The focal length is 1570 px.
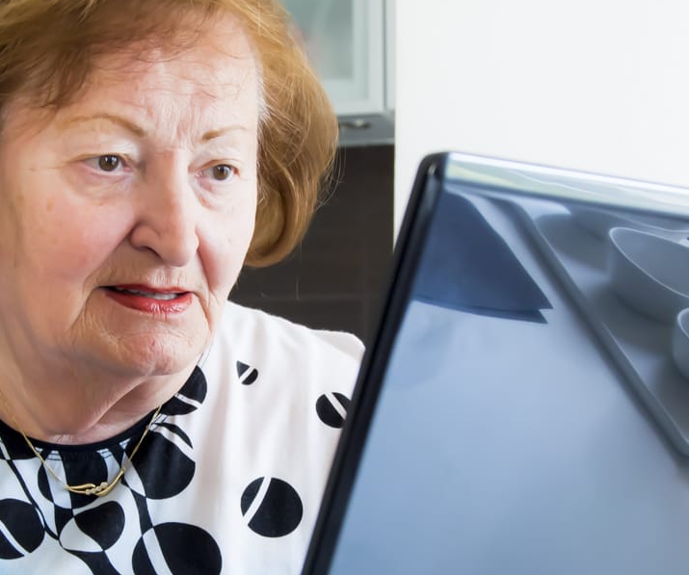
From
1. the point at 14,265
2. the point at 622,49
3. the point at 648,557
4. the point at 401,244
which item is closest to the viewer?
the point at 401,244

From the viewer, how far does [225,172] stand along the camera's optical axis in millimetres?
1187

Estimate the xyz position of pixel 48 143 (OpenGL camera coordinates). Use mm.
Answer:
(-220, 107, -1170)

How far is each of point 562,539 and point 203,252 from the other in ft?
2.06

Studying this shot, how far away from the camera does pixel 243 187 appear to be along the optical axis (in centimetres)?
120

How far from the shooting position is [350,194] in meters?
3.15

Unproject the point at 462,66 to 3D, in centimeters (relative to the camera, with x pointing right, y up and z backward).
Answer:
(15, 29, -210)

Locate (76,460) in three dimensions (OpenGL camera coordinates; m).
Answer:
(-0.21, -0.13, -1.20)

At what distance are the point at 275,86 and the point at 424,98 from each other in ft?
2.61

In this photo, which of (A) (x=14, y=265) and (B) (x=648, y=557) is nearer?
(B) (x=648, y=557)

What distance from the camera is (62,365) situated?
1.20 metres

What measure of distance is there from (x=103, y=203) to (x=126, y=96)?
80mm

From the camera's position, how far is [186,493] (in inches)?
48.3

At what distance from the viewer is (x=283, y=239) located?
1.49m

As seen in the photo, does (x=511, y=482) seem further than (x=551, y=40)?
No

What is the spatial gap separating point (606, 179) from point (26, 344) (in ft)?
2.40

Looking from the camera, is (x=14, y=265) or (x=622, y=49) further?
(x=622, y=49)

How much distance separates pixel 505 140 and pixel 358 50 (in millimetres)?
746

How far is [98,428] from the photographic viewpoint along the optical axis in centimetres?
123

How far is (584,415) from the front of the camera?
577mm

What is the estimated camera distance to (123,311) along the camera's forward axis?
1.16 meters

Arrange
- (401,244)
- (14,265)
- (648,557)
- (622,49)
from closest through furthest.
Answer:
(401,244) < (648,557) < (14,265) < (622,49)

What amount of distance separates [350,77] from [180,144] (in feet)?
5.41
